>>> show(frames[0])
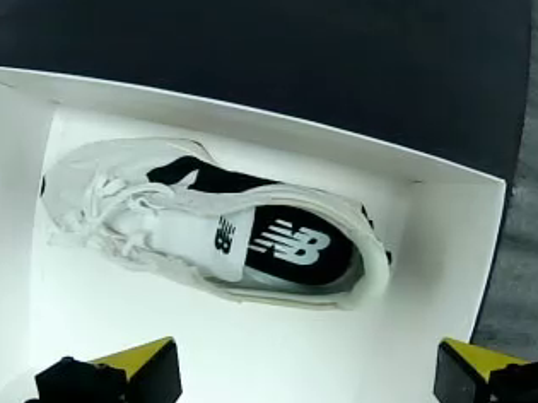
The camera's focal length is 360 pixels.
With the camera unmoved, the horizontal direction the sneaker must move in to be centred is right.
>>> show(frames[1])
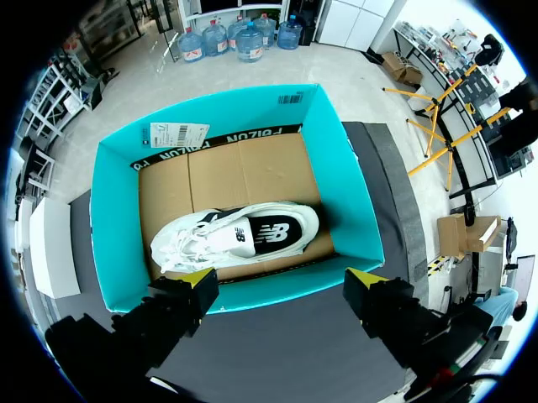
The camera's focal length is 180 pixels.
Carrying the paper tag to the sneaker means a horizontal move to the right in the frame.
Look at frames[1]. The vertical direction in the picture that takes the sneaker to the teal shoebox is up.
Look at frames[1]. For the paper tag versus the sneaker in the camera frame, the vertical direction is up.
